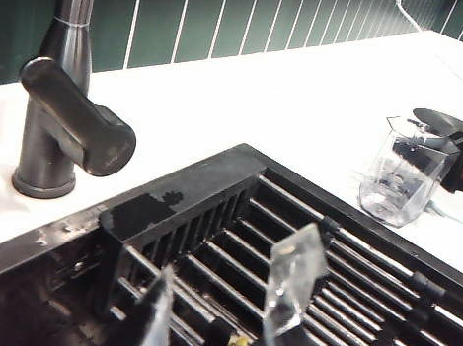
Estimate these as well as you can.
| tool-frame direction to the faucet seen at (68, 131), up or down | down |
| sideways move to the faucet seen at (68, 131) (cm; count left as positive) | 11 |
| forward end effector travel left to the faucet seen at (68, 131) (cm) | 18 |
